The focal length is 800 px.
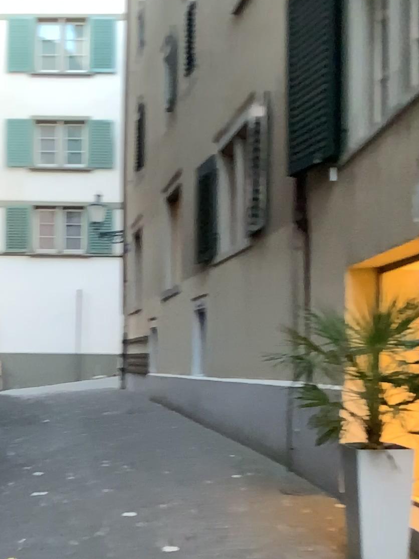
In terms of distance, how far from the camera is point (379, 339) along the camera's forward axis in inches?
169

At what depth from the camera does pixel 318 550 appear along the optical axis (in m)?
4.73

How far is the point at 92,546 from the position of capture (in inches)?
184

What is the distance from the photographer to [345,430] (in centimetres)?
442
